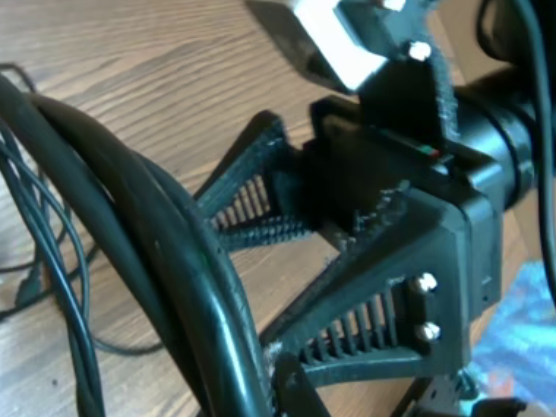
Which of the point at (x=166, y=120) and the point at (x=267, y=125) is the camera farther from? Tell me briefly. The point at (x=166, y=120) is deeper.
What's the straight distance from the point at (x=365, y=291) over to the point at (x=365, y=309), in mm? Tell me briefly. 14 millimeters or so.
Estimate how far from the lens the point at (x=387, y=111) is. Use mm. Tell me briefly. Roughly 183 millimeters from the viewpoint.
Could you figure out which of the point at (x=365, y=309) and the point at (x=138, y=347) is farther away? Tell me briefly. The point at (x=138, y=347), by depth.
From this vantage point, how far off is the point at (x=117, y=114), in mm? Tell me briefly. Looks like 411 millimeters.
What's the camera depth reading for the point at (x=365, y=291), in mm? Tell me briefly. That's 139 millimeters.
